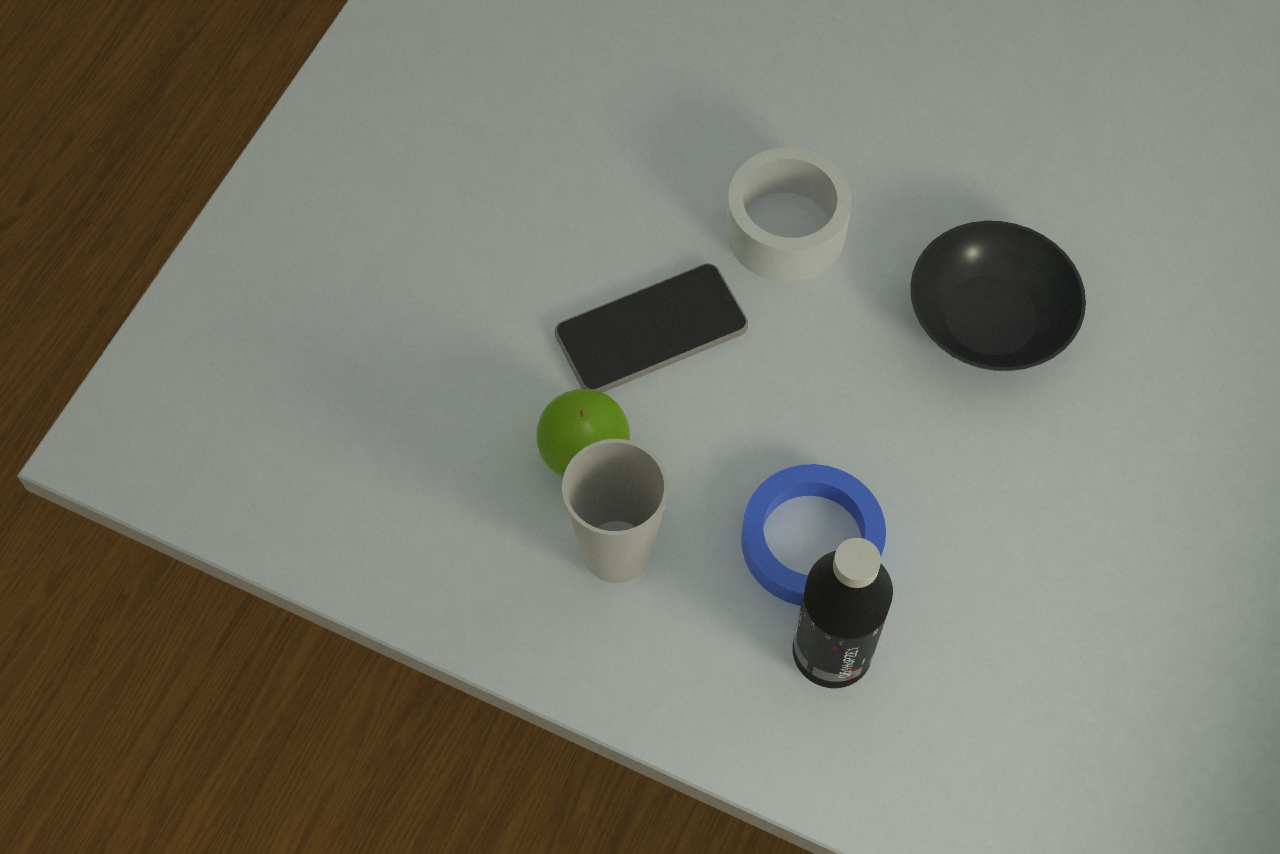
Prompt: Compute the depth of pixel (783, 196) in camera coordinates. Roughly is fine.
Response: About 1.5 metres.

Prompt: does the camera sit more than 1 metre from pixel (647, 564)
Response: Yes.

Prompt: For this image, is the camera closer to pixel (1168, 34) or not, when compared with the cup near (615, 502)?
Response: No.

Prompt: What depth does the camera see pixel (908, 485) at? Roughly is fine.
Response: About 1.4 metres.

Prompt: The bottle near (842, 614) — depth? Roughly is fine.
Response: About 1.2 metres.

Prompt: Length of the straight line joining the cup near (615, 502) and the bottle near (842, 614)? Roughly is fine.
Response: About 0.2 metres.

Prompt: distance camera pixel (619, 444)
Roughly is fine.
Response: About 1.3 metres.

